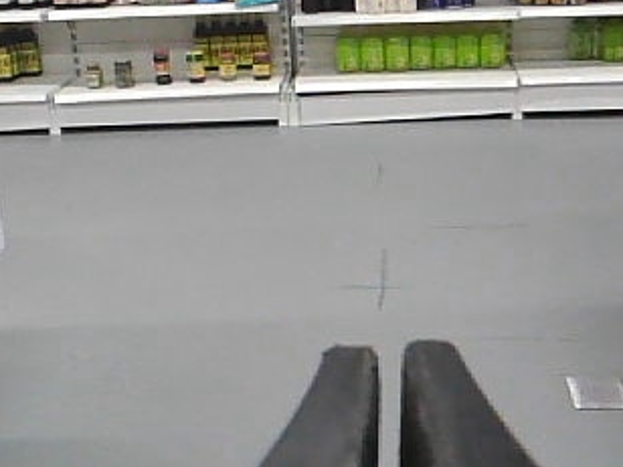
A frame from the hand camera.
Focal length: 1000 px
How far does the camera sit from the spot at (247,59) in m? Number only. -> 4.03
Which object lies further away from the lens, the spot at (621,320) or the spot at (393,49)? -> spot at (393,49)
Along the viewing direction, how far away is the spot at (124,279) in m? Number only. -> 2.63
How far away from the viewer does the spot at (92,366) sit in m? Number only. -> 2.20
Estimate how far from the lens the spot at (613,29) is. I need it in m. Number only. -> 3.92
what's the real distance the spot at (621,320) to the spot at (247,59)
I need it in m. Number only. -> 2.22
